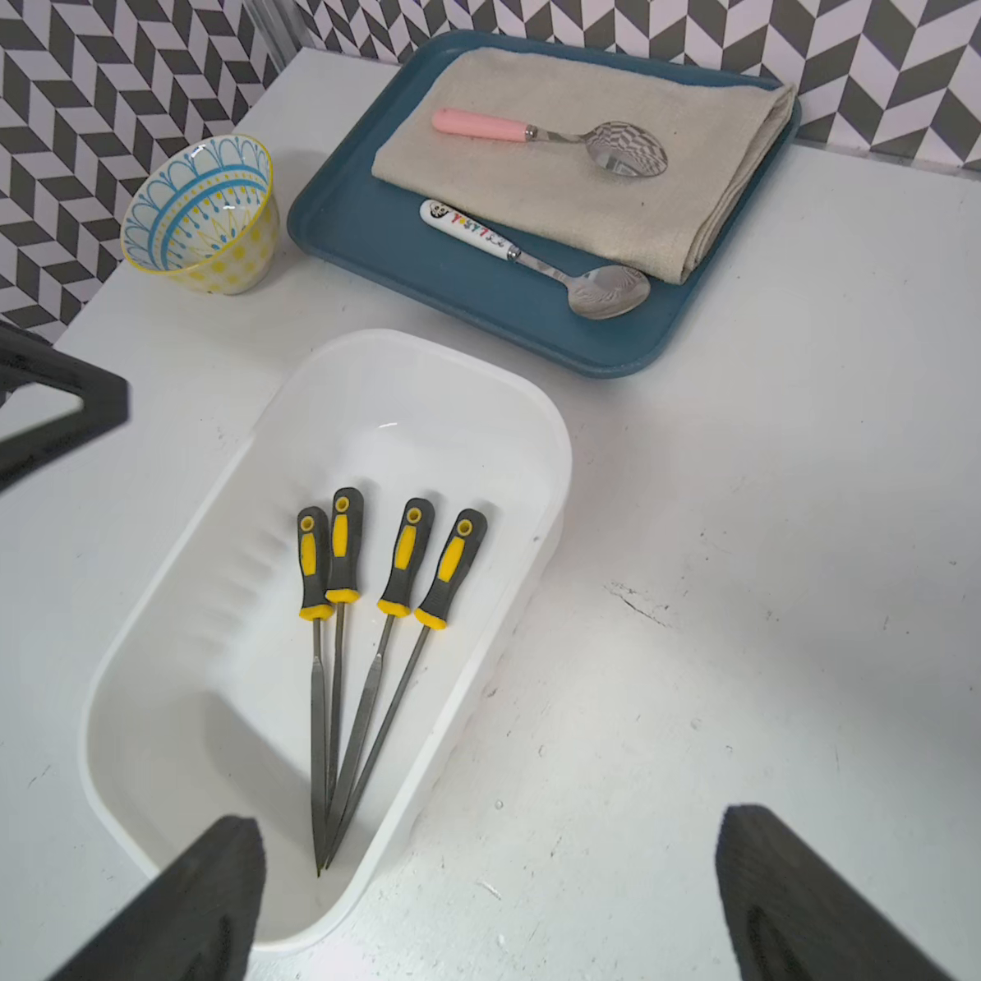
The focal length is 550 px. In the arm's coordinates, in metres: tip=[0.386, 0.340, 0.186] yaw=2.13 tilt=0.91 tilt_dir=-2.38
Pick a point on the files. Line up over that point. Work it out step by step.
Files: pixel (399, 560)
Going straight down, the gripper lands at: (549, 794)
Offset right in the image ≈ -0.071 m
Offset up in the image ≈ 0.106 m
Image right, in the arm's axes = (cos(yaw), sin(yaw)) = (cos(2.13), sin(2.13)) = (-0.531, 0.848)
Image up, in the arm's axes = (-sin(yaw), cos(yaw)) = (-0.848, -0.531)
Move = offset right · image right + offset up · image up = -0.071 · (-0.531, 0.848) + 0.106 · (-0.848, -0.531) = (-0.052, -0.116) m
Target = tip + move = (0.386, 0.340) + (-0.052, -0.116) = (0.334, 0.224) m
Length of the move = √((-0.052)² + (-0.116)²) = 0.127 m
Lined up already (within 0.02 m)? 0.127 ≥ 0.02, so no
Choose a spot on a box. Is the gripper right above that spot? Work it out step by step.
Box: pixel (554, 445)
Going straight down, the gripper lands at: (549, 794)
Offset right in the image ≈ 0.018 m
Offset up in the image ≈ 0.132 m
Image right, in the arm's axes = (cos(yaw), sin(yaw)) = (cos(2.13), sin(2.13)) = (-0.531, 0.848)
Image up, in the arm's axes = (-sin(yaw), cos(yaw)) = (-0.848, -0.531)
Move = offset right · image right + offset up · image up = 0.018 · (-0.531, 0.848) + 0.132 · (-0.848, -0.531) = (-0.121, -0.055) m
Target = tip + move = (0.386, 0.340) + (-0.121, -0.055) = (0.265, 0.285) m
Length of the move = √((-0.121)² + (-0.055)²) = 0.133 m
Lined up (within 0.02 m)? 0.133 ≥ 0.02, so no
